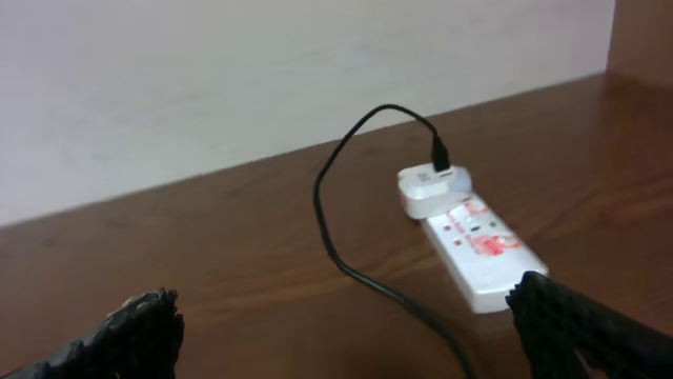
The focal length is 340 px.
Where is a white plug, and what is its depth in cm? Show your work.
Position in the image: (433, 191)
Edges: (402, 197), (470, 179)
Apparent size = sqrt((470 - 402)^2 + (197 - 179)^2) = 70 px
Real size ≈ 7.0 cm
Depth = focal length * real size / apparent size = 340 * 7.0 / 70 = 34.0 cm
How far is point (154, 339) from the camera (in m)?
0.082
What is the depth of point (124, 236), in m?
0.490
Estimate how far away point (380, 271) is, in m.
0.330
